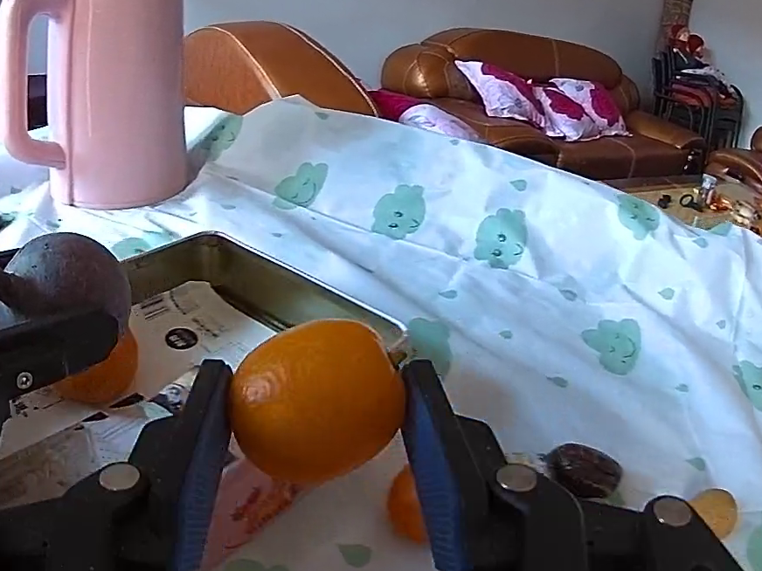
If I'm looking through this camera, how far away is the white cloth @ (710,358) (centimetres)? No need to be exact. 29cm
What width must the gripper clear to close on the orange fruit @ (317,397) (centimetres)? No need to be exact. 4cm
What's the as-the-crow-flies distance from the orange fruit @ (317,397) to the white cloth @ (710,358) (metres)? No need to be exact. 0.34m
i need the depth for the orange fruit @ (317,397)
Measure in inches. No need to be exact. 4in
